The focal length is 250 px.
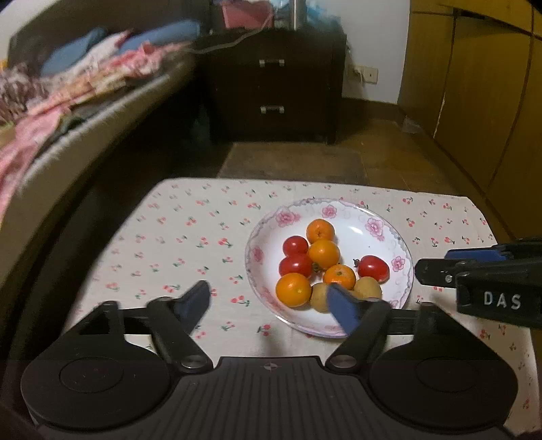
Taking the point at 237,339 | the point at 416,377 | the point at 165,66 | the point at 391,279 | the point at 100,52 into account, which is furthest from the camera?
the point at 100,52

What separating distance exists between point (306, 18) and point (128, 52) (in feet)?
2.176

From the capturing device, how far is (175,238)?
329 mm

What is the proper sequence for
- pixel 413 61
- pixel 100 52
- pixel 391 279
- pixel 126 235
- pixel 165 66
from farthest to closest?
pixel 413 61
pixel 100 52
pixel 165 66
pixel 126 235
pixel 391 279

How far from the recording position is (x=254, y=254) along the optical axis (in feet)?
0.908

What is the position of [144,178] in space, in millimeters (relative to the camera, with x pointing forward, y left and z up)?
(523, 288, 116)

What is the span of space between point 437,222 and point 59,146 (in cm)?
58.1

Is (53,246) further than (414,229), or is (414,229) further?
(414,229)

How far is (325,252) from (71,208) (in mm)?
358

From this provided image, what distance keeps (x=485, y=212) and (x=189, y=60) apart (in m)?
1.184

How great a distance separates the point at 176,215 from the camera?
362mm

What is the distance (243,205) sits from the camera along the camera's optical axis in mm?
376

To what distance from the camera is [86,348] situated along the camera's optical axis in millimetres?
55

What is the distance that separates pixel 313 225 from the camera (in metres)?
0.295

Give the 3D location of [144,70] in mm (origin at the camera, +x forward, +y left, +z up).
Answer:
(505, 328, 412)

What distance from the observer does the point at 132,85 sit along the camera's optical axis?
1.444 feet

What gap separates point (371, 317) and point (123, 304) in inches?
10.72

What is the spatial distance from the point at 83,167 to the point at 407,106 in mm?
1439

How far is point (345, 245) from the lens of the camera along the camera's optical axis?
0.308 metres

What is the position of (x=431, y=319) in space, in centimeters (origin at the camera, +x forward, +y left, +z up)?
(7.6, -6.0, -3.4)

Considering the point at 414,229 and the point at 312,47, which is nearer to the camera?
the point at 414,229

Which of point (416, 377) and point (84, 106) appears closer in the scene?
point (416, 377)

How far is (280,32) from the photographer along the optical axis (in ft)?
2.357
